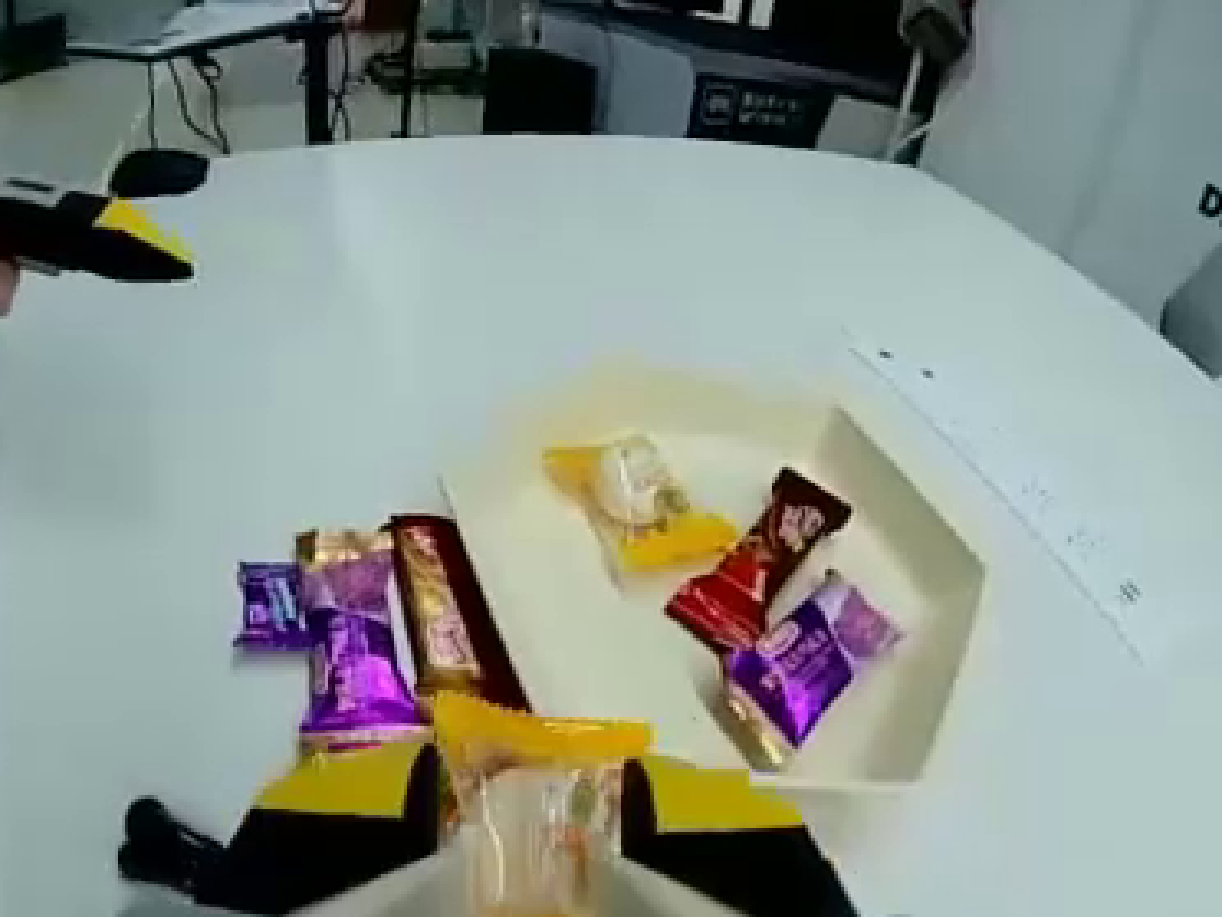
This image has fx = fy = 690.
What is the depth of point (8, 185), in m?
0.228
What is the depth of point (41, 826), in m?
0.157
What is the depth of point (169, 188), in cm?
53.5
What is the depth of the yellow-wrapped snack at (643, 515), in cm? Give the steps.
Actual size ≈ 6.4 cm
Edge pixels: (578, 448), (685, 559)
Size in the image = √((685 − 578)² + (559 − 448)²) = 154 px
Depth = focal length × actual size ÷ size in the image = 690 × 6.4 ÷ 154 = 28.7 cm
